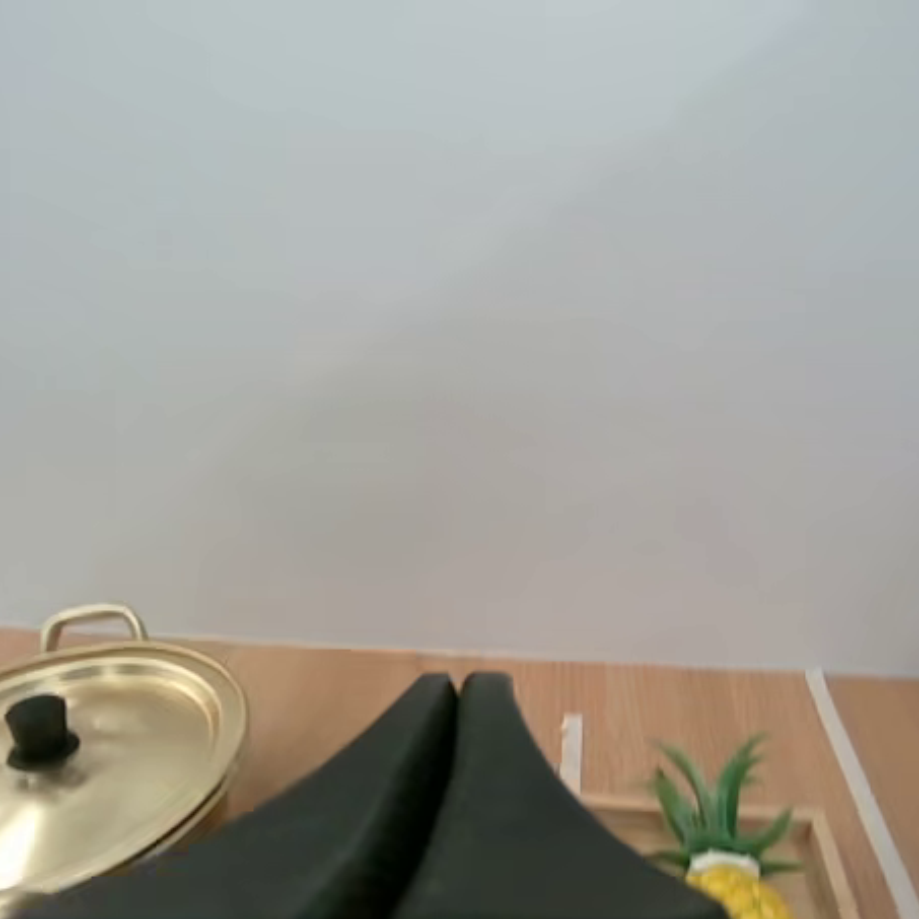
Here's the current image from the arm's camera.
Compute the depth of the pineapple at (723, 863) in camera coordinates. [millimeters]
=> around 323 millimeters
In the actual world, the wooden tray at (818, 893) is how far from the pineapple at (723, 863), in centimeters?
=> around 7.8 centimeters
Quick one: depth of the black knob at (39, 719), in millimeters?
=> around 340 millimeters
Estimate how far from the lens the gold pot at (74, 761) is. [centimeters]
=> around 34.7 centimeters
